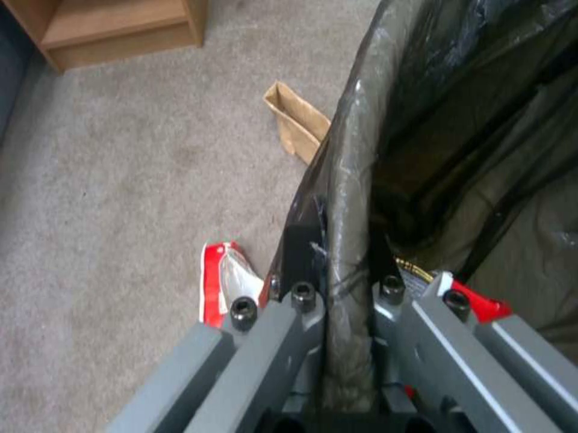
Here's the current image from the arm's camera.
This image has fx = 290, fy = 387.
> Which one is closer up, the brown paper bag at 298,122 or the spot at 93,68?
the brown paper bag at 298,122
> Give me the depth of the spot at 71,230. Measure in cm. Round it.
59 centimeters
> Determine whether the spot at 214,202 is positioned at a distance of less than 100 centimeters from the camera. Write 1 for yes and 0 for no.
1
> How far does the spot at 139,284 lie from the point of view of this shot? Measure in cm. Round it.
52 centimeters
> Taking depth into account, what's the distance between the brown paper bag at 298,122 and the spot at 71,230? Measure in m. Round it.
0.48 meters
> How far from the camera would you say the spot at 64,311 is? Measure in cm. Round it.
52 centimeters
